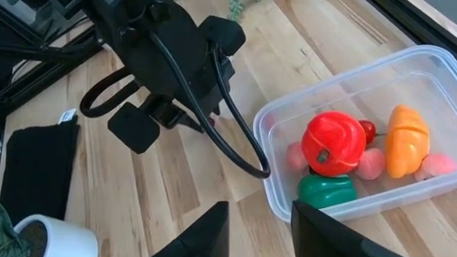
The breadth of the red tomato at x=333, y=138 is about 5.3 centimetres.
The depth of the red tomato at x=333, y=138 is 26.1 centimetres.
